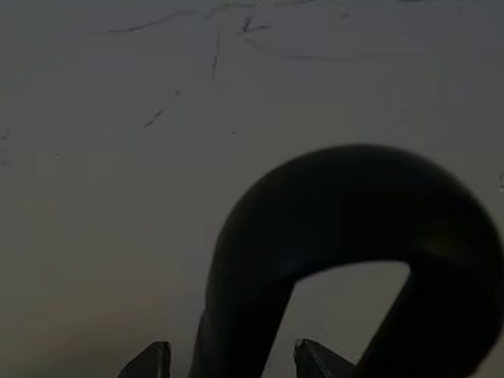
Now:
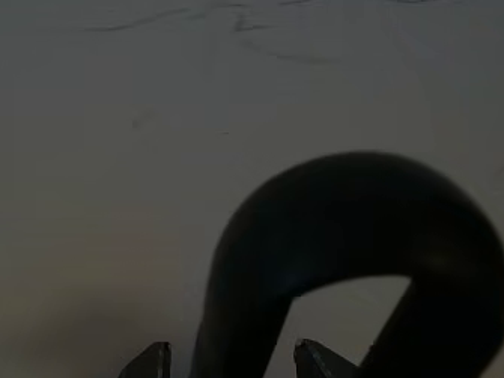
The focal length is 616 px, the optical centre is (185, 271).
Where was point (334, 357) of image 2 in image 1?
on the gripper
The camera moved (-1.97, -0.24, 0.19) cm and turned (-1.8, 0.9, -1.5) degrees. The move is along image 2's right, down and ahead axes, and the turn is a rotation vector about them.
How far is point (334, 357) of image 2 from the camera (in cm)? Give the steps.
In image 1: it moves with the camera, so can't triangulate
Depth by eye ≈ 9.4 cm
